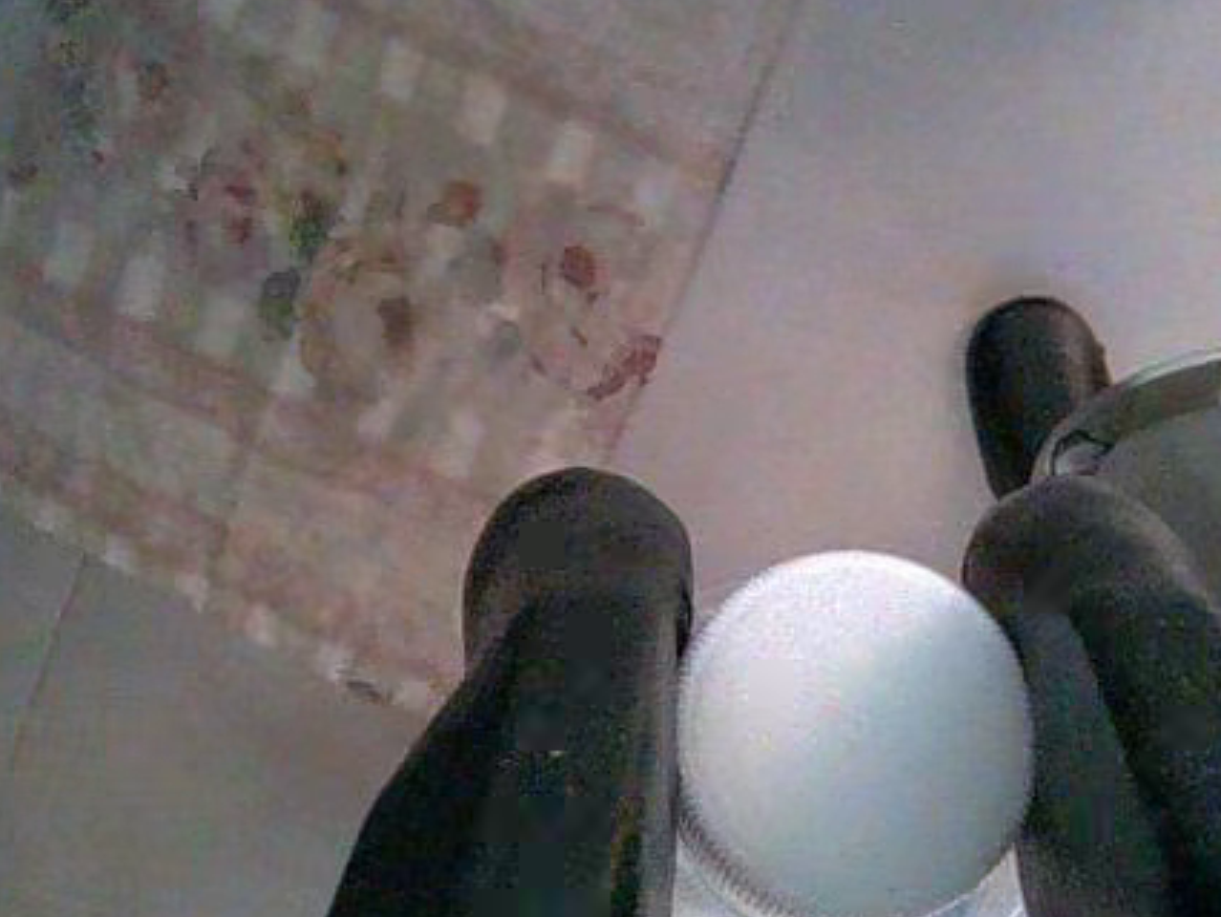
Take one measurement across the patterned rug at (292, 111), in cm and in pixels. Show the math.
True size ≈ 39.3 cm
Edges: (47, 15), (689, 268)
Size in pixels = √((689 − 47)² + (268 − 15)²) = 690 px
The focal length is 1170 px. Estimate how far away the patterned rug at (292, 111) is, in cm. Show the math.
Distance from the camera = focal length × true size / size in pixels = 1170 × 39.3 / 690 = 66.6 cm
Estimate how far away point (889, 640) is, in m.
0.09
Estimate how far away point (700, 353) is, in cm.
62.9
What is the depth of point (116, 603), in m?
0.73
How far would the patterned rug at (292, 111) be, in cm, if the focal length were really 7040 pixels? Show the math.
Distance from the camera = focal length × true size / size in pixels = 7040 × 39.3 / 690 = 401.0 cm
